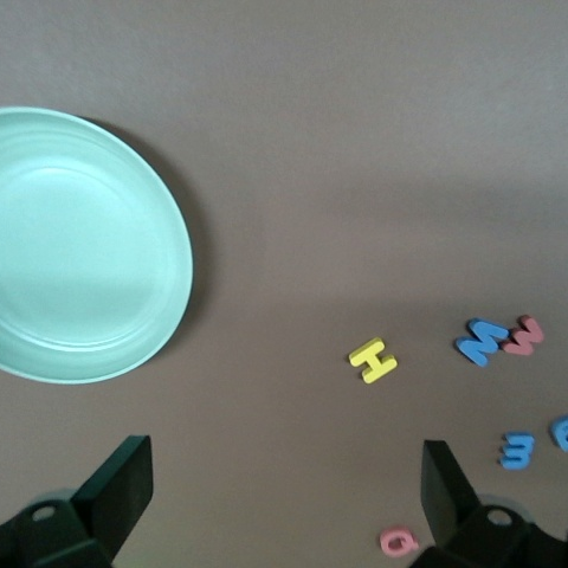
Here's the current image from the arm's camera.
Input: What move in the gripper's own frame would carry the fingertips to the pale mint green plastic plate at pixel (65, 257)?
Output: Left: 0.178 meters, up: 0.070 meters, forward: 0.183 meters
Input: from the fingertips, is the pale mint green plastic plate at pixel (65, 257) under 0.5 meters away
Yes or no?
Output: Yes
